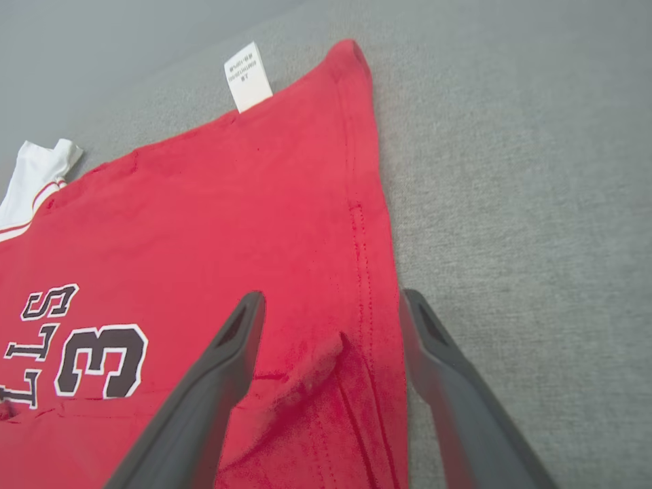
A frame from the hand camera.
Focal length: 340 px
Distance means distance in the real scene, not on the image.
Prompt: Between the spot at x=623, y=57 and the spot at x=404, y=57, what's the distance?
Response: 10.0 cm

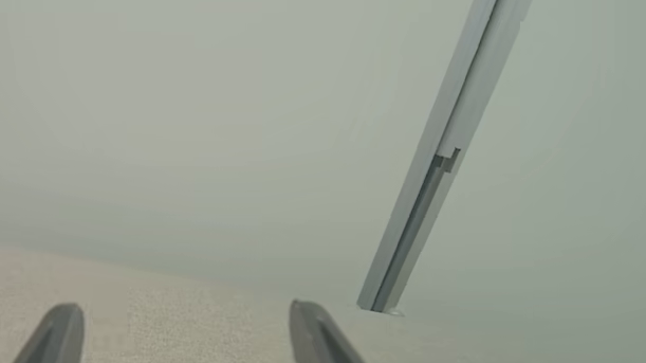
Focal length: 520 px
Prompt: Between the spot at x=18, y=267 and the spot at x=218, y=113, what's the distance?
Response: 36.5 cm

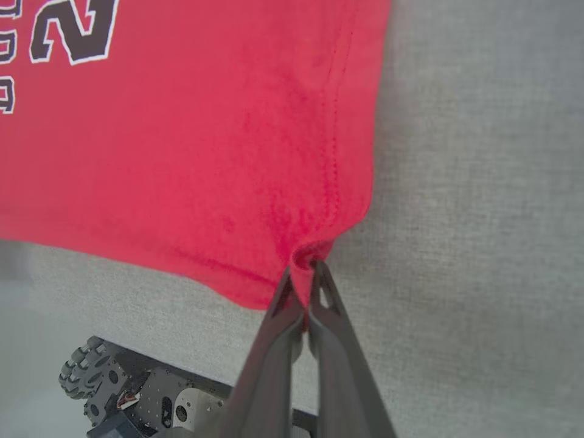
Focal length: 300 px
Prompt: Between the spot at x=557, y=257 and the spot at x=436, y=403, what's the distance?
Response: 6.9 cm

